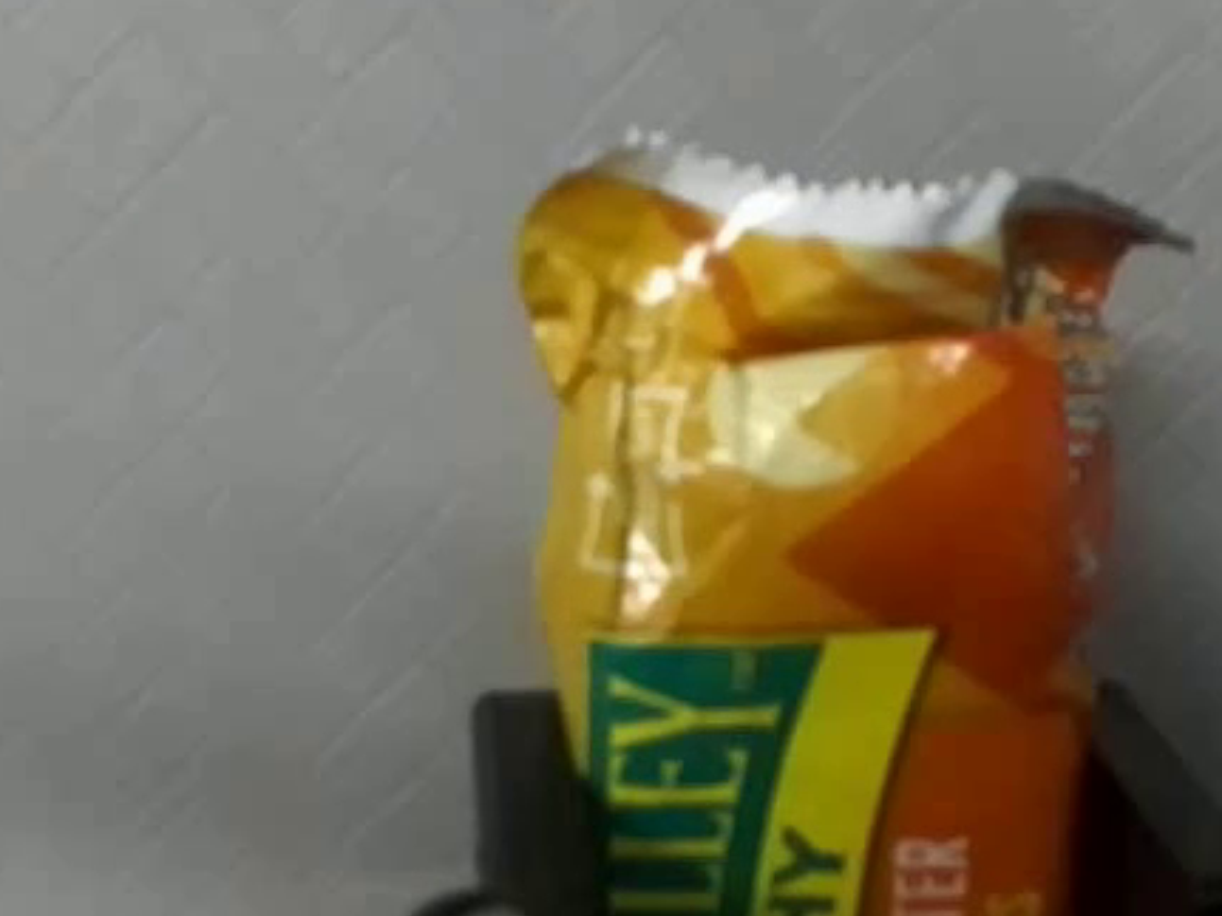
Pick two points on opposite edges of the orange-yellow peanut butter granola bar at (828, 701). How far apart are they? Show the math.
Physical size ~ 3.8 cm
Edge pixels: (552, 661), (1085, 740)
Size in the image = sqrt((1085 - 552)**2 + (740 - 661)**2) = 539 px
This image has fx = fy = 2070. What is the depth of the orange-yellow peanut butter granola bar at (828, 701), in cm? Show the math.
Distance = focal length * physical size / size in the image = 2070 * 3.8 / 539 = 14.6 cm
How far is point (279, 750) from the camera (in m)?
0.202
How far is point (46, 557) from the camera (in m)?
0.197
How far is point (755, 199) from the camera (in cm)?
14.1
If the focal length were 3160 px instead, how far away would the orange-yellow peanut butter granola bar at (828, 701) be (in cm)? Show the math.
Distance = focal length * physical size / size in the image = 3160 * 3.8 / 539 = 22.3 cm
